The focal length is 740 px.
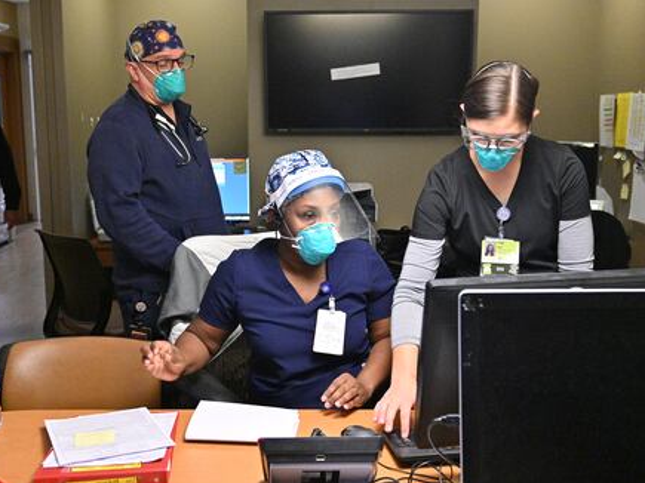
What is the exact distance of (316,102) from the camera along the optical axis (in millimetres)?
4140

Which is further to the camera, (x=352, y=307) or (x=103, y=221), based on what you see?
(x=103, y=221)

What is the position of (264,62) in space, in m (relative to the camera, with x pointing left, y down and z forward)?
(0.32, -0.99, 4.10)

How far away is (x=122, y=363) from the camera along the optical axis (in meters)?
1.99

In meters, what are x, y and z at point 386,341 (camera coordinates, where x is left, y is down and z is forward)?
(-0.17, 0.27, 1.98)

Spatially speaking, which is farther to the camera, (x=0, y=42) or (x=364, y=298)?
(x=0, y=42)

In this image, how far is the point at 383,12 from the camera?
13.3 ft

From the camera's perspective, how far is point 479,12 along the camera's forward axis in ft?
14.9

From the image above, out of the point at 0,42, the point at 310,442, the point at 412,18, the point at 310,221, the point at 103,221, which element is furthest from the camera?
the point at 0,42

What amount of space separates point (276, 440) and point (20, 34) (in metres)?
9.06

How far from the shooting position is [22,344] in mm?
1961

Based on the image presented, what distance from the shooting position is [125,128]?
246cm

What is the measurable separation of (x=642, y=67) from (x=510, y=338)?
3.46 meters

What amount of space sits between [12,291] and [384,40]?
3.69 meters

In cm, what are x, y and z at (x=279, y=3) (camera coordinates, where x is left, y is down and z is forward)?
(24, -130, 405)

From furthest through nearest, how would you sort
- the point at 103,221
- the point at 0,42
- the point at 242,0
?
1. the point at 0,42
2. the point at 242,0
3. the point at 103,221

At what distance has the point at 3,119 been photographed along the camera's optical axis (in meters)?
8.76

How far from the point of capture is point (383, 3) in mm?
4077

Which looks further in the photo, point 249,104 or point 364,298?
point 249,104

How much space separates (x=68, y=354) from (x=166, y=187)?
0.75 meters

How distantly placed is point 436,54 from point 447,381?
310 cm

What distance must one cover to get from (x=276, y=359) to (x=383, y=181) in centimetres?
250

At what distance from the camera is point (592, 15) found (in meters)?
4.63
